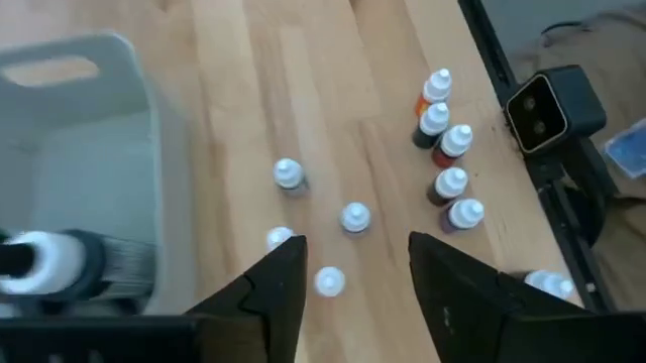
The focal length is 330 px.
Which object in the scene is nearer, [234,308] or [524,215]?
[234,308]

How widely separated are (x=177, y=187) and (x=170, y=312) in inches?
3.20

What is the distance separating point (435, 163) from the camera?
9.48 inches

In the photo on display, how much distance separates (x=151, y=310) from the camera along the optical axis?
16.7cm

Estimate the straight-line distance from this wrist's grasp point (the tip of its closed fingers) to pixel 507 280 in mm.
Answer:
49

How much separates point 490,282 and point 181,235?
7.86 inches

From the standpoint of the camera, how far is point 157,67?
27.9 cm

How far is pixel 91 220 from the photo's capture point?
0.243m

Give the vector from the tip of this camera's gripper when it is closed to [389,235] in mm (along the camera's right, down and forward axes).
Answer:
(34, 17, 120)

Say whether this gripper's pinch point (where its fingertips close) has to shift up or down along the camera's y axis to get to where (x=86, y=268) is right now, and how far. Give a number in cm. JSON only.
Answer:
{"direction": "down", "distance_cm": 2.0}

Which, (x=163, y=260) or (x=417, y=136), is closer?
(x=163, y=260)

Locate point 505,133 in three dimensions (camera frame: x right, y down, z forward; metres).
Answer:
(0.136, -0.039, 0.247)

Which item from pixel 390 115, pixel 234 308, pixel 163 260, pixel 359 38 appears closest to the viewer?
pixel 234 308

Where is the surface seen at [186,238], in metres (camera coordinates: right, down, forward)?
(-0.096, 0.037, 0.225)

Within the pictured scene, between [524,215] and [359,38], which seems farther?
[359,38]

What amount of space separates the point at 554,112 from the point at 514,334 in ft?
0.631

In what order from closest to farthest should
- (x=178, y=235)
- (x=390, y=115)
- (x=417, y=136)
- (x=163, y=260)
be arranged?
1. (x=163, y=260)
2. (x=178, y=235)
3. (x=417, y=136)
4. (x=390, y=115)

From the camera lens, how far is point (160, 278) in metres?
0.178

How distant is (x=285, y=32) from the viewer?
0.283 metres

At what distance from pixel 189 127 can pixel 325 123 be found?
109 millimetres

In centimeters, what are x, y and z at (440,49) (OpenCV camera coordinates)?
(9.5, -11.2, 27.0)

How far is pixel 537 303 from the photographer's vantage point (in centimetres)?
6.1

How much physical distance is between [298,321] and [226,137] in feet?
0.643

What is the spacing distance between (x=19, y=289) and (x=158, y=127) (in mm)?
109

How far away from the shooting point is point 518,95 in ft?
0.743

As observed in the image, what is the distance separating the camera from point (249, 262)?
0.752 feet

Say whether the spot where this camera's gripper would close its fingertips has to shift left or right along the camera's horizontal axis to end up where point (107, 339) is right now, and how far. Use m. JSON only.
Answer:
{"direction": "left", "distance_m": 0.034}
